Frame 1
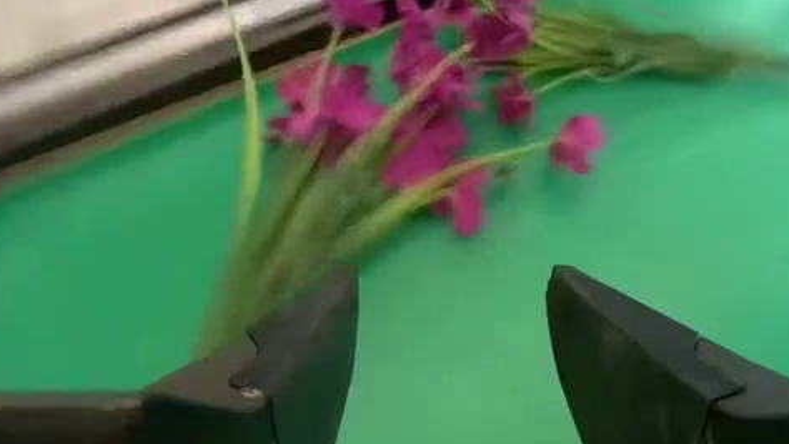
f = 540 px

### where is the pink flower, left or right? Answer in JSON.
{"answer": "right"}

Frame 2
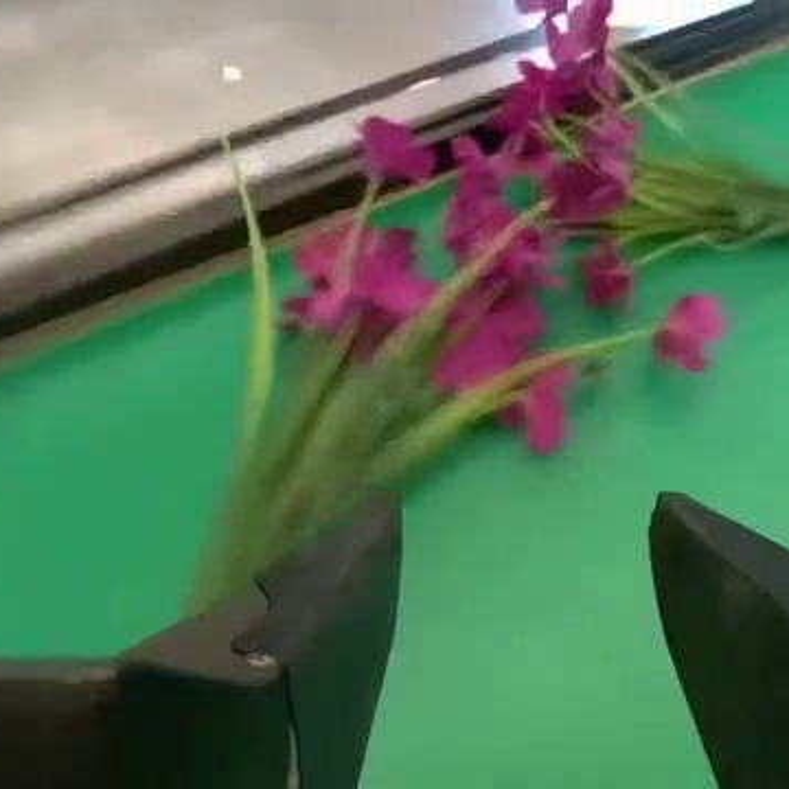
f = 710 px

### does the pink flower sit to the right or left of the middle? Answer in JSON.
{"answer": "right"}

